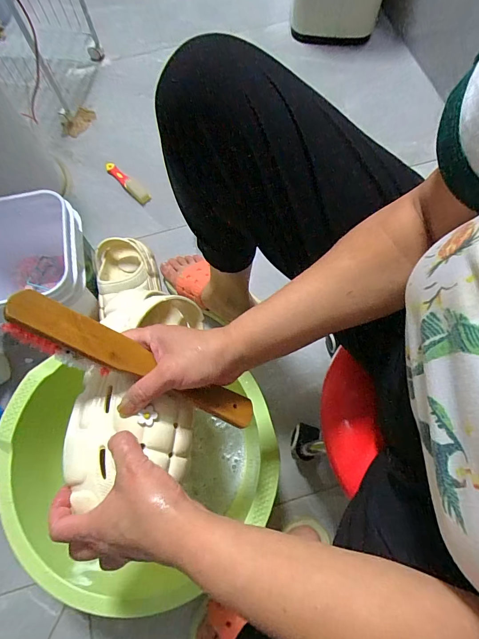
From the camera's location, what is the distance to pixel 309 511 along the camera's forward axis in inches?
23.55

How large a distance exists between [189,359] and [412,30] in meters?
1.15

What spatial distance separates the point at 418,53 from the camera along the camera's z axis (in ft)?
3.08

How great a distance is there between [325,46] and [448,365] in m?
1.11

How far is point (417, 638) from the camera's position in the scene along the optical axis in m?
0.19

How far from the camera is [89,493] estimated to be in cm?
30.7

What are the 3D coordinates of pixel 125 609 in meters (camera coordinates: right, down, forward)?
(-0.138, 0.351, 0.423)

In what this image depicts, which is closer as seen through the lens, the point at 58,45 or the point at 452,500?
the point at 452,500

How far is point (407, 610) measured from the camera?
8.00 inches

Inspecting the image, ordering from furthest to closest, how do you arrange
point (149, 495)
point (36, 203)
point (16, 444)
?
point (36, 203), point (16, 444), point (149, 495)

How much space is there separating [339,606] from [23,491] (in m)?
0.44

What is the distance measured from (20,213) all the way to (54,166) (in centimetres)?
29.0

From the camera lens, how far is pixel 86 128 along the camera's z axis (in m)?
0.91

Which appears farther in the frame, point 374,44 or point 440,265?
point 374,44

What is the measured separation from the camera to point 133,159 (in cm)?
85.1

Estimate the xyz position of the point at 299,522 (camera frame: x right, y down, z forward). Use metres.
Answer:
(0.099, 0.338, 0.581)

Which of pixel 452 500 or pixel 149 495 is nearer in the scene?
pixel 452 500

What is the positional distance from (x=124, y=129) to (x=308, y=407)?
2.702 feet

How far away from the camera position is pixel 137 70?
97.1cm

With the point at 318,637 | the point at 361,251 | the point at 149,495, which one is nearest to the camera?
the point at 318,637

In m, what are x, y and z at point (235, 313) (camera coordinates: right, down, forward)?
(-0.008, -0.011, 0.662)

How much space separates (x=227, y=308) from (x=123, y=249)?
0.896 ft

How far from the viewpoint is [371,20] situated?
1.25 metres
